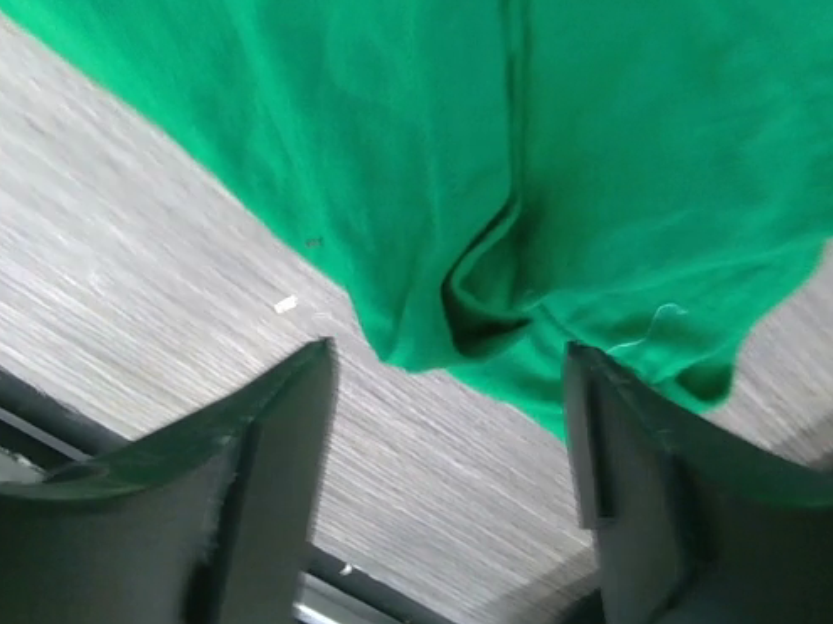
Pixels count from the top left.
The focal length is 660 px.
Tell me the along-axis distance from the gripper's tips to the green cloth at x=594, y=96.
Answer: Estimated 4.7cm.
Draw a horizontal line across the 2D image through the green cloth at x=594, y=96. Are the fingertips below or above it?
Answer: In the 2D image, the fingertips are below the green cloth at x=594, y=96.
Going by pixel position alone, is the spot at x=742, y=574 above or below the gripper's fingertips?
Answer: In the 2D image, the spot at x=742, y=574 is below the gripper's fingertips.
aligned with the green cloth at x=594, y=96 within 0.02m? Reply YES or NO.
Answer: NO
